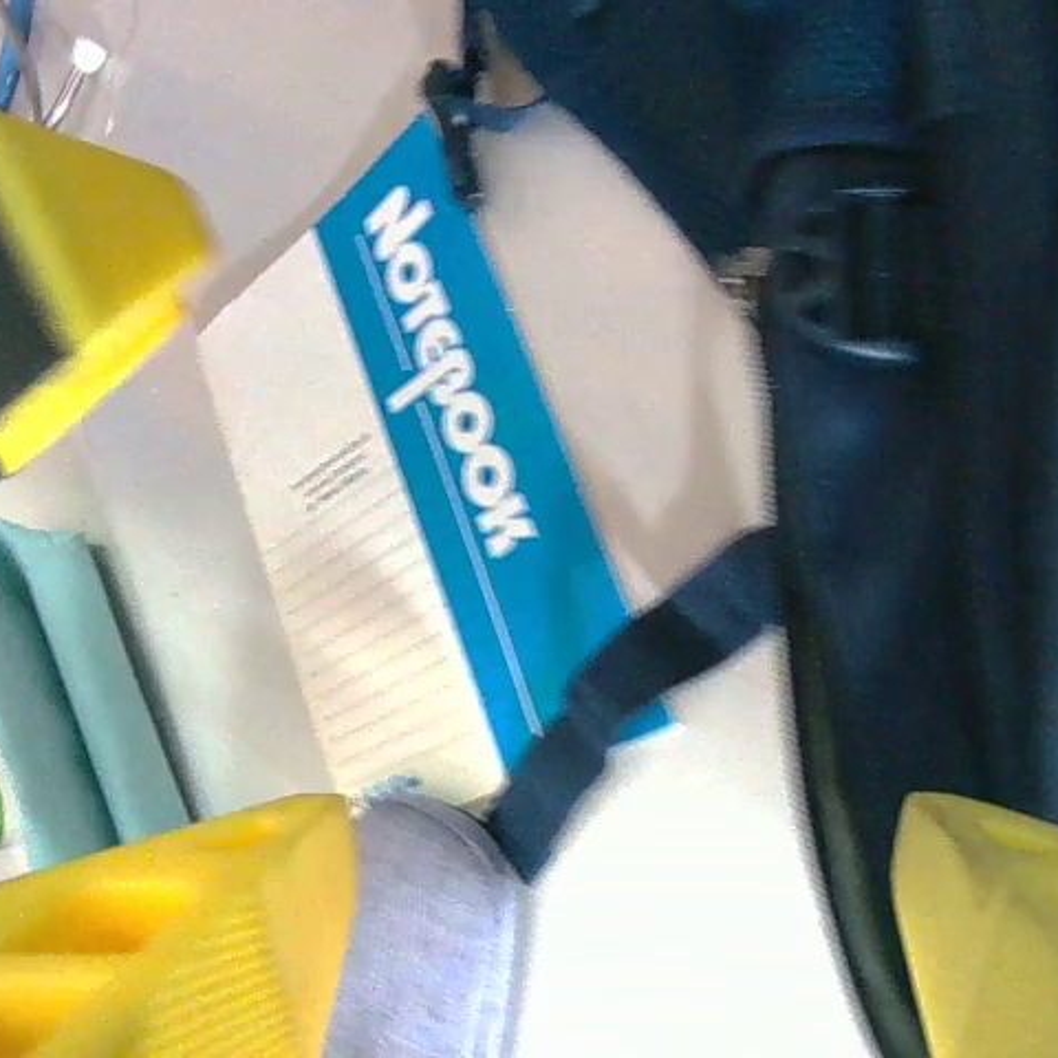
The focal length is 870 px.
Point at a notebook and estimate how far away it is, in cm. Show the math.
Pixel: (446, 585)
Opposite edges: (310, 231), (506, 767)
Size in the image = sqrt((506 - 310)^2 + (767 - 231)^2) = 571 px
Real size ≈ 19.4 cm
Depth = focal length * real size / size in the image = 870 * 19.4 / 571 = 29.6 cm
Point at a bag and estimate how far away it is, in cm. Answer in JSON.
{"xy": [1023, 221], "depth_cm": 13.6}
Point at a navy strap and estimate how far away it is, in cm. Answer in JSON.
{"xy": [724, 605], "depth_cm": 21.7}
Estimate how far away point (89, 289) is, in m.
0.124
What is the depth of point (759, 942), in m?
0.218
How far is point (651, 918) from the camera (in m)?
0.235
